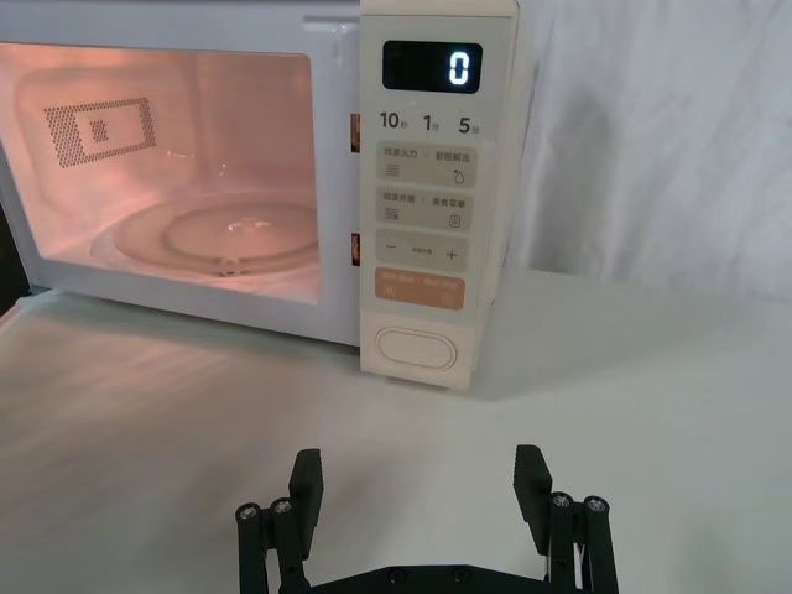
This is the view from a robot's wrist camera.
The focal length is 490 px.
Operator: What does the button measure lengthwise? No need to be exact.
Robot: 6 centimetres.
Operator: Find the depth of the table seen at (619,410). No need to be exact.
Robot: 35 centimetres.
